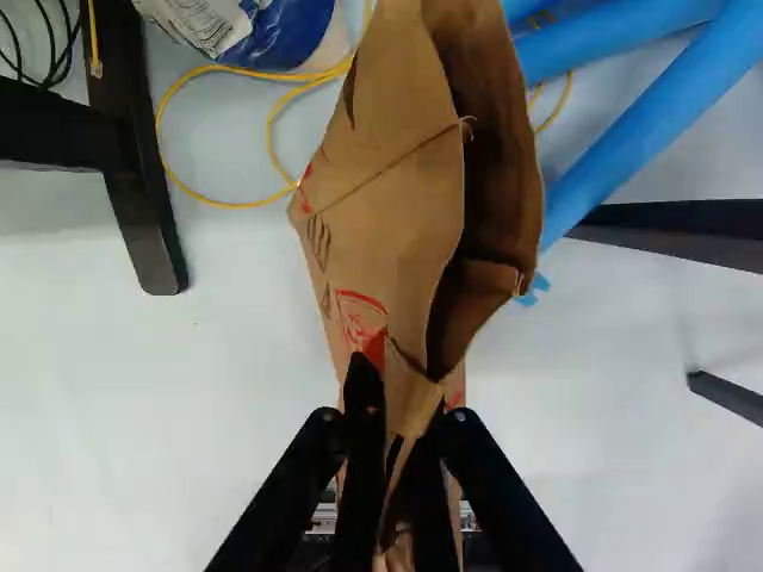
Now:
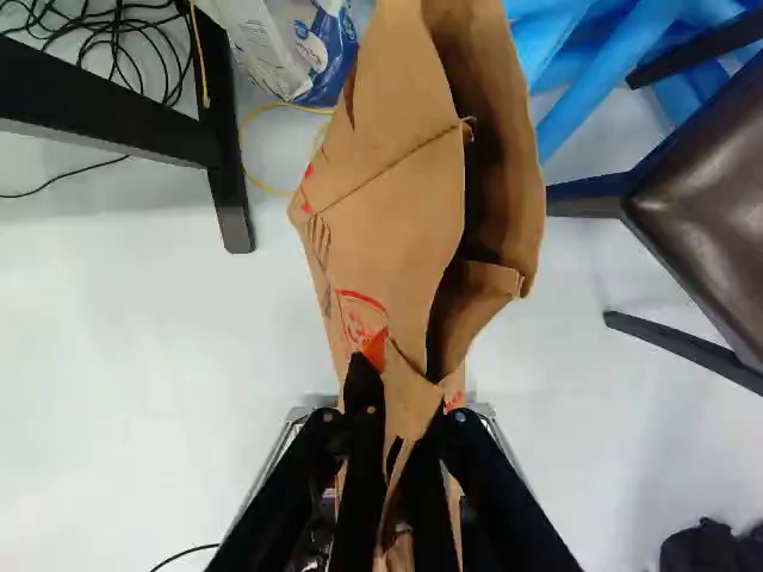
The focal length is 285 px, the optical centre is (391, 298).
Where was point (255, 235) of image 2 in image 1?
[187, 266]
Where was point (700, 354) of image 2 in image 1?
out of view
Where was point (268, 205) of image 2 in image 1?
[202, 221]
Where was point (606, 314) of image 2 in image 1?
[691, 375]
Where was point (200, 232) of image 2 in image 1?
[107, 263]
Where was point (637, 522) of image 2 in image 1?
out of view
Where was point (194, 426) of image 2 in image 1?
[126, 514]
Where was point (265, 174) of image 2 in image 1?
[195, 177]
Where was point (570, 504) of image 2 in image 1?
out of view
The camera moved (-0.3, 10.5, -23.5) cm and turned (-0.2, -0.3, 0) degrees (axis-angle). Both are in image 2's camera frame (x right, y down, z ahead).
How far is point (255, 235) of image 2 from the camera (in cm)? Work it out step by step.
Same point in image 1: (187, 266)
Lens distortion: small
Corrected for the turn = (187, 266) rotated by (0.2, 0.3, 0) degrees = (189, 265)
Shift in x = 189 − 255 = -66 px
Pixels from centre = 189 − 391 = -202 px
Depth = (focal length × move right − pixels from centre × move ahead) ÷ shift = (285 × (-0.3) − (-202) × (-23.5)) ÷ (-66) = (-85.5 − 4747) ÷ (-66) = -4832.5 ÷ (-66) = 73.2 cm
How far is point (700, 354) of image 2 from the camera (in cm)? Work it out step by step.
Same point in image 1: out of view, so can't triangulate
Depth ≈ 49.2 cm
